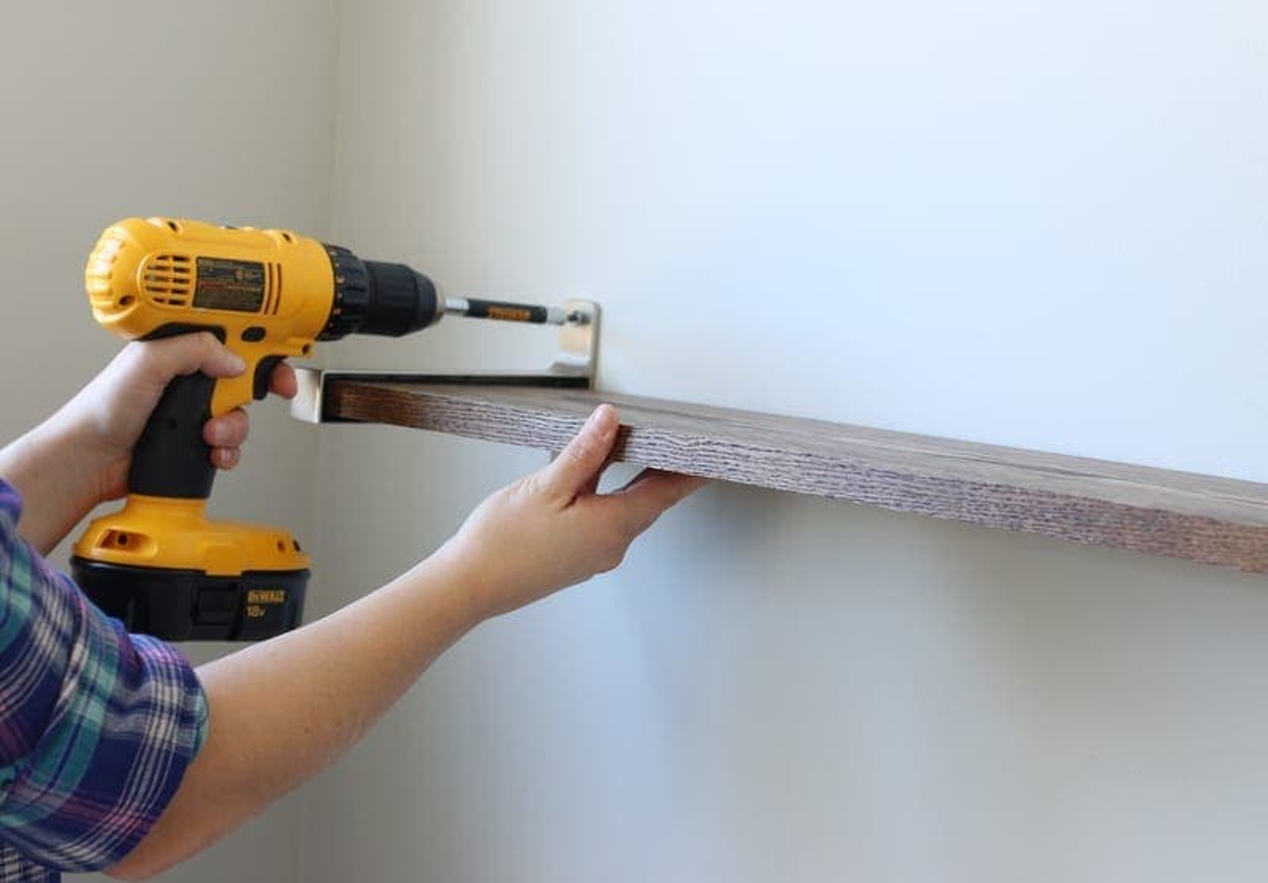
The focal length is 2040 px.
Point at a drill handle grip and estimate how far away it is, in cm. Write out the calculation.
Pixel: (176, 443)
Opposite edges: (162, 495), (195, 373)
Size in pixels = sqrt((195 - 162)^2 + (495 - 373)^2) = 126 px
Actual size: about 7.2 cm
Depth = focal length * actual size / size in pixels = 2040 * 7.2 / 126 = 116.6 cm
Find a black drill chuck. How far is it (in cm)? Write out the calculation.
Pixel: (378, 298)
Opposite edges: (335, 292), (443, 308)
Size in pixels = sqrt((443 - 335)^2 + (308 - 292)^2) = 109 px
Actual size: about 6.3 cm
Depth = focal length * actual size / size in pixels = 2040 * 6.3 / 109 = 117.9 cm
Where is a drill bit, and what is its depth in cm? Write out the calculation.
Pixel: (514, 311)
Opposite edges: (444, 306), (585, 319)
Size in pixels = sqrt((585 - 444)^2 + (319 - 306)^2) = 142 px
Actual size: about 8.7 cm
Depth = focal length * actual size / size in pixels = 2040 * 8.7 / 142 = 125.0 cm
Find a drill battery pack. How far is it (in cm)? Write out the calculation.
Pixel: (195, 601)
Opposite edges: (81, 588), (303, 611)
Size in pixels = sqrt((303 - 81)^2 + (611 - 588)^2) = 223 px
Actual size: about 12.4 cm
Depth = focal length * actual size / size in pixels = 2040 * 12.4 / 223 = 113.4 cm
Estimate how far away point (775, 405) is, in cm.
122.4
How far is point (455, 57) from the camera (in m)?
1.437
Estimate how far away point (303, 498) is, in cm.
158.1
